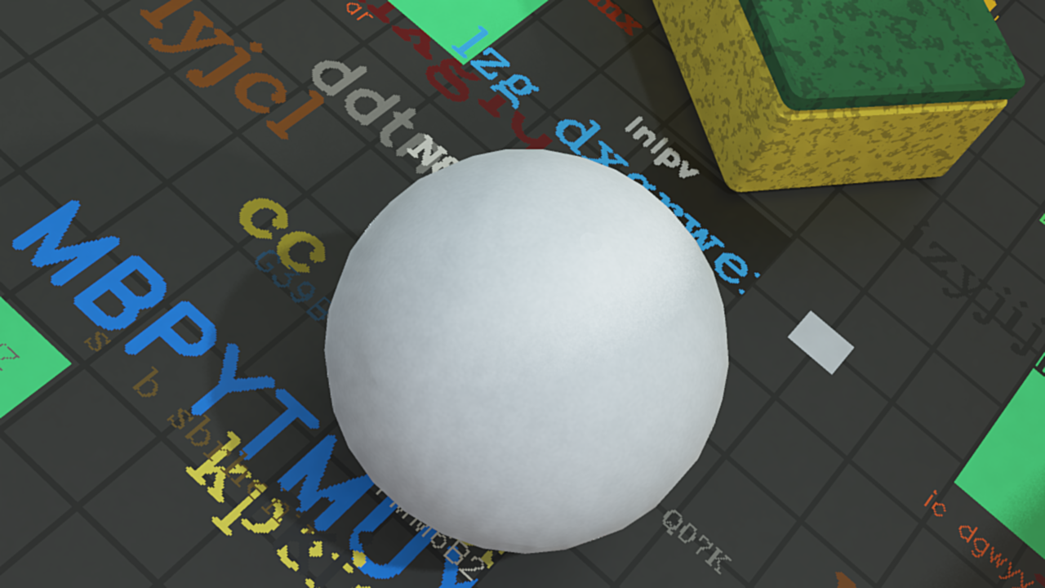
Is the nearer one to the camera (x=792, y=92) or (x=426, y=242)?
(x=426, y=242)

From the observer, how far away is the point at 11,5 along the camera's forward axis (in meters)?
0.299

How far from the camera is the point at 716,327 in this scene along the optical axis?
0.779 ft

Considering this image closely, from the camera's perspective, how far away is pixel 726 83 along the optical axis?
1.057 feet

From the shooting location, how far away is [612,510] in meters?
0.233

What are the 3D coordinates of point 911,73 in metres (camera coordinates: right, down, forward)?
(0.080, -0.045, 0.311)

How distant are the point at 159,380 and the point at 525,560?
0.072 metres

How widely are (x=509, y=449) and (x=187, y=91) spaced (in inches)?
4.74

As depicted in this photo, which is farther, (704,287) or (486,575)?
(486,575)

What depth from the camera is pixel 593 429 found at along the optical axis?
0.727ft

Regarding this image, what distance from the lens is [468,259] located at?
0.730ft

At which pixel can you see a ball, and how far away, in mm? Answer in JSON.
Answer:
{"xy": [526, 350], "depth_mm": 218}

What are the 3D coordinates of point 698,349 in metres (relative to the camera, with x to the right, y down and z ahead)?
(0.027, 0.008, 0.231)

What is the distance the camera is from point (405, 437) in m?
0.227

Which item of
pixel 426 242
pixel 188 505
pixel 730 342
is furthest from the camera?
pixel 730 342

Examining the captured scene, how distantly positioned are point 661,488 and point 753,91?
10.7 cm

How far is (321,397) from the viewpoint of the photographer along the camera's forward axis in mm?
274
